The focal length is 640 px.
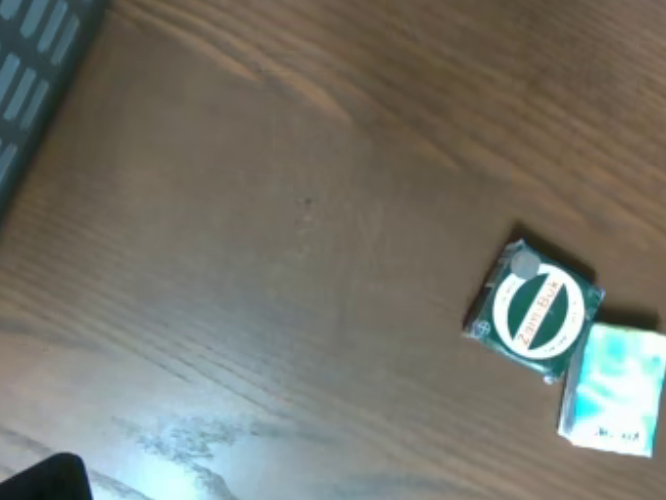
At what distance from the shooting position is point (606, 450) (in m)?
0.39

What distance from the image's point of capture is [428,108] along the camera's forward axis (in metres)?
0.40

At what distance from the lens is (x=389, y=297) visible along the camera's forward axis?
0.39m

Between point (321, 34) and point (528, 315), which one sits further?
point (321, 34)

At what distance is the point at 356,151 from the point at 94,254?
0.17 m

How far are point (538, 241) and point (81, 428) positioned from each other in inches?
11.75

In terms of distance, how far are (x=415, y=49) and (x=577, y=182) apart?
0.13 m

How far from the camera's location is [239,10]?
39.4 centimetres

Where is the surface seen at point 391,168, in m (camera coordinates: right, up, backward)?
(0.037, 0.050, -0.393)

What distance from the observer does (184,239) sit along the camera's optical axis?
388mm

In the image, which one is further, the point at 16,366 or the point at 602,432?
the point at 16,366

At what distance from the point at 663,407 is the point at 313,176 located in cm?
26.9

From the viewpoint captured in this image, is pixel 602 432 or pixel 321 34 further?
pixel 321 34

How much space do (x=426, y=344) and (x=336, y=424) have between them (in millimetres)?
73

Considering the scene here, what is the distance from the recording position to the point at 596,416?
36.1 centimetres

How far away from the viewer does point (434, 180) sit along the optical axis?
1.289 feet

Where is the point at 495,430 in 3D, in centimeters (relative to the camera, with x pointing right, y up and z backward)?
(10.2, -11.3, -38.7)

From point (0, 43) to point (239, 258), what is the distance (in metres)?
0.16

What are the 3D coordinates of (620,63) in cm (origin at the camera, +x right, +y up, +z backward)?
(18.7, 12.1, -39.8)

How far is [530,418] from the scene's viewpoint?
15.27 inches

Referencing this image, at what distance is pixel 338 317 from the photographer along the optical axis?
38.8cm
